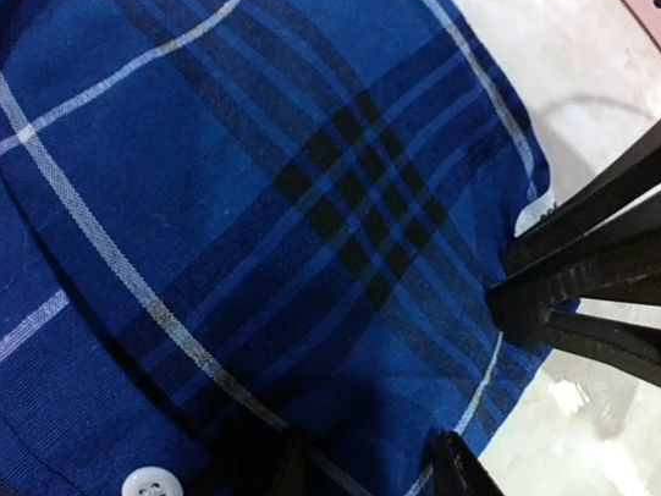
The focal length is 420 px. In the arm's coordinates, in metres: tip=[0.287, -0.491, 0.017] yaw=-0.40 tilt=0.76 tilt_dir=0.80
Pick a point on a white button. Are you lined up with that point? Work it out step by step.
White button: pixel (152, 492)
Spot straight below the gripper: (368, 451)
Error right in the image ~ -0.051 m
Error up in the image ~ -0.008 m
Image right, in the arm's axes = (cos(yaw), sin(yaw)) = (cos(-0.40), sin(-0.40)) = (0.921, -0.389)
Image up, in the arm's axes = (-sin(yaw), cos(yaw)) = (0.389, 0.921)
Move = error right * image right + error up * image up = -0.051 * (0.921, -0.389) + (-0.008) * (0.389, 0.921) = (-0.050, 0.012) m
Goal = tip + move = (0.287, -0.491) + (-0.050, 0.012) = (0.237, -0.479) m
Distance to move = sqrt((-0.050)**2 + 0.012**2) = 0.051 m
Lined up (within 0.02 m)? 0.051 >= 0.02, so no
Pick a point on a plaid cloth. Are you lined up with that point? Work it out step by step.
Plaid cloth: pixel (263, 166)
Spot straight below the gripper: (368, 451)
Error right in the image ~ -0.029 m
Error up in the image ~ 0.066 m
Image right, in the arm's axes = (cos(yaw), sin(yaw)) = (cos(-0.40), sin(-0.40)) = (0.921, -0.389)
Image up, in the arm's axes = (-sin(yaw), cos(yaw)) = (0.389, 0.921)
Move = error right * image right + error up * image up = -0.029 * (0.921, -0.389) + 0.066 * (0.389, 0.921) = (-0.001, 0.072) m
Goal = tip + move = (0.287, -0.491) + (-0.001, 0.072) = (0.286, -0.419) m
Distance to move = sqrt((-0.001)**2 + 0.072**2) = 0.072 m
Lined up (within 0.02 m)? 0.072 >= 0.02, so no
